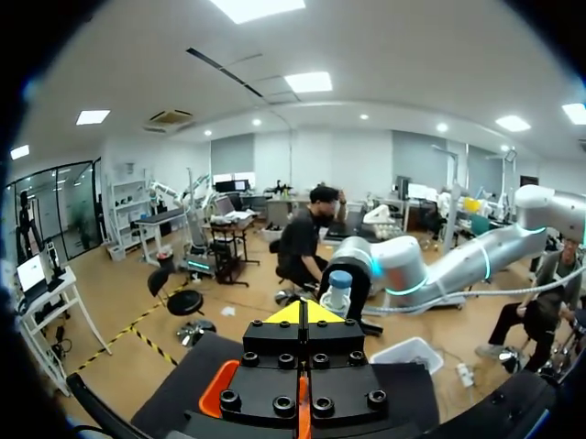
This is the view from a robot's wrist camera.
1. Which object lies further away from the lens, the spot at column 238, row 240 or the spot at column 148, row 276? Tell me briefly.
My answer is the spot at column 238, row 240.
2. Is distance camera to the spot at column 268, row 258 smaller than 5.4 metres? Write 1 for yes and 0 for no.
1
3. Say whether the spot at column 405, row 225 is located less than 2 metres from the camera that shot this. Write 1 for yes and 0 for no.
0
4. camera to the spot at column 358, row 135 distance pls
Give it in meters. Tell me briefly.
4.44 metres.
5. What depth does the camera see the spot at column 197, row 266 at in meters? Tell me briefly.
Depth: 2.27 metres.
